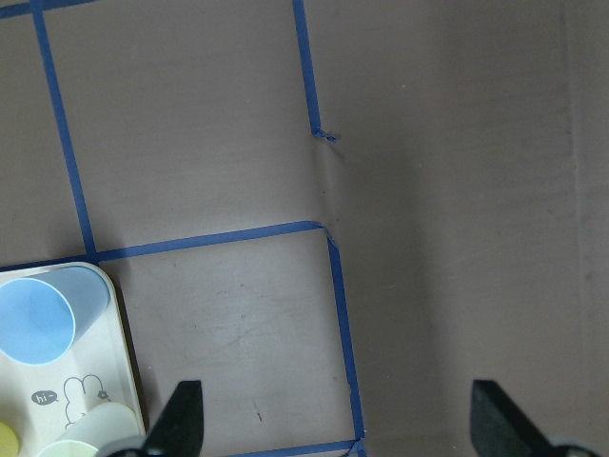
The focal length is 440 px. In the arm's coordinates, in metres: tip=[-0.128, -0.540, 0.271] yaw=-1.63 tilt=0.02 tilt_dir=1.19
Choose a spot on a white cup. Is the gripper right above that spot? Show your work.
White cup: pixel (108, 423)
Spot straight below the gripper: (325, 257)
Gap right in the picture: about -0.213 m
Gap up in the picture: about -0.154 m
Picture right, in the arm's axes = (cos(yaw), sin(yaw)) = (cos(-1.63), sin(-1.63)) = (-0.059, -0.998)
Picture up, in the arm's axes = (-sin(yaw), cos(yaw)) = (0.998, -0.059)
Move = gap right * picture right + gap up * picture up = -0.213 * (-0.059, -0.998) + (-0.154) * (0.998, -0.059) = (-0.141, 0.222) m
Goal = tip + move = (-0.128, -0.540) + (-0.141, 0.222) = (-0.269, -0.318) m
Distance to move = sqrt((-0.141)^2 + 0.222^2) = 0.263 m
Lined up (within 0.02 m)? 0.263 >= 0.02, so no
